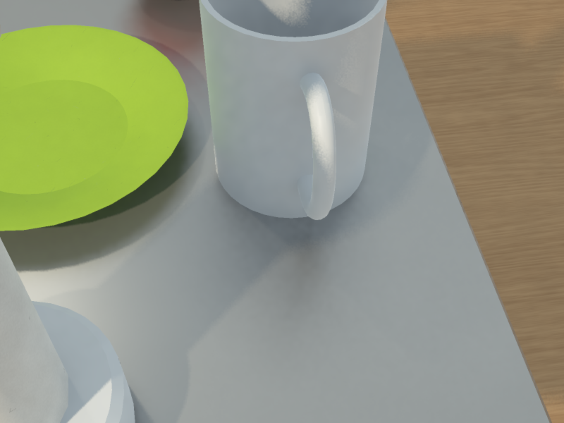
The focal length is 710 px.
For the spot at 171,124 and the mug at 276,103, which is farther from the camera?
the spot at 171,124
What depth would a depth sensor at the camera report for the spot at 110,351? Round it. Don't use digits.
twenty-nine centimetres
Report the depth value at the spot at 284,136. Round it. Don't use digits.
thirty-three centimetres
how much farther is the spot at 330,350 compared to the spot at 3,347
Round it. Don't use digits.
eleven centimetres
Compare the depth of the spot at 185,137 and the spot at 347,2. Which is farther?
the spot at 185,137
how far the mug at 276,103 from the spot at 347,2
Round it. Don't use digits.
eight centimetres
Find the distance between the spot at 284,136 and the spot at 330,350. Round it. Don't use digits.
ten centimetres
